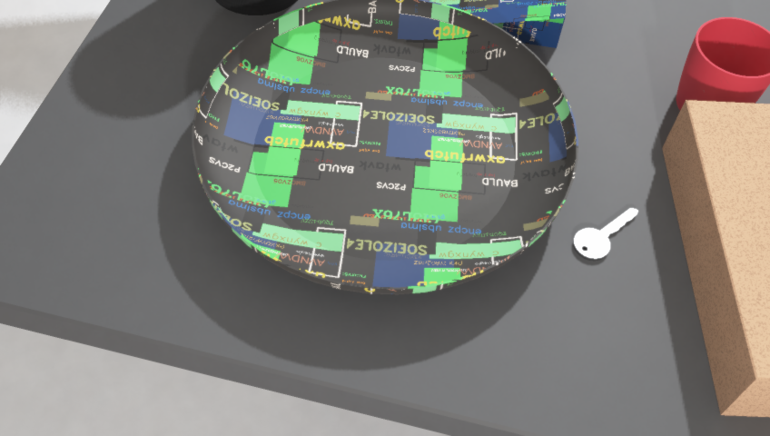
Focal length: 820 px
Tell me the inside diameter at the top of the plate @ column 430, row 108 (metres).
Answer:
0.244 m
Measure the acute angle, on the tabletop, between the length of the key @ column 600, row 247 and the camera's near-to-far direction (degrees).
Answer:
39°
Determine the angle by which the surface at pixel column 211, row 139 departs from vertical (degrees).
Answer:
54°
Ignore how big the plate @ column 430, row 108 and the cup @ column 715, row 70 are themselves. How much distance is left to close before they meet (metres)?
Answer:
0.089 m
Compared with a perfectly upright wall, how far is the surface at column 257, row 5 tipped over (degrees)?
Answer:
6°
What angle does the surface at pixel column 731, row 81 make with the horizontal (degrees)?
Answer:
89°
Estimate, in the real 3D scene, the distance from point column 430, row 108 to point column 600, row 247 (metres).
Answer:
0.152 m
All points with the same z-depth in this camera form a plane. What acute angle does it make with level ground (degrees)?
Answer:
35°
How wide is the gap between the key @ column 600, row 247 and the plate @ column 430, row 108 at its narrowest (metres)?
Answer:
0.024 m
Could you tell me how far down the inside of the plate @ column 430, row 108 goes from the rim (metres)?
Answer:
0.027 m
